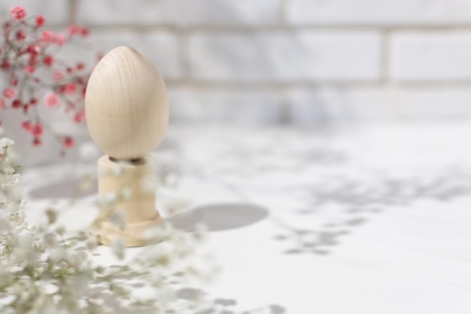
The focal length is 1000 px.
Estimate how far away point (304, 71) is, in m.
0.832
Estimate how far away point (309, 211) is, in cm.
65.0
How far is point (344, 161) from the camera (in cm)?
74.6
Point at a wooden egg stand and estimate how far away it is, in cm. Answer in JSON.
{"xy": [126, 140], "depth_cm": 58.0}
